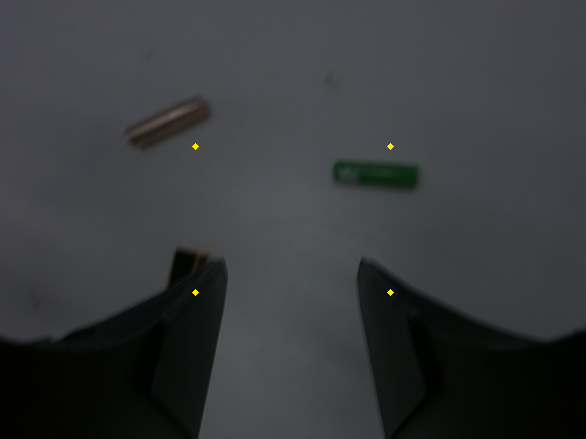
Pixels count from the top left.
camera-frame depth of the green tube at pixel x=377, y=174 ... 28 cm
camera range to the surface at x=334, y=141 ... 31 cm
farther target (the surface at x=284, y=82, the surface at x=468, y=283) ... the surface at x=284, y=82
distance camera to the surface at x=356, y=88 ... 31 cm
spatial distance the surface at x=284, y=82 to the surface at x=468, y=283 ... 23 cm
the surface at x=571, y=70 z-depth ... 28 cm
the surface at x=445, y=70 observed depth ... 30 cm
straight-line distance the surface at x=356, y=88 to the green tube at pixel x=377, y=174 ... 8 cm
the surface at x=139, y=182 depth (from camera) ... 34 cm
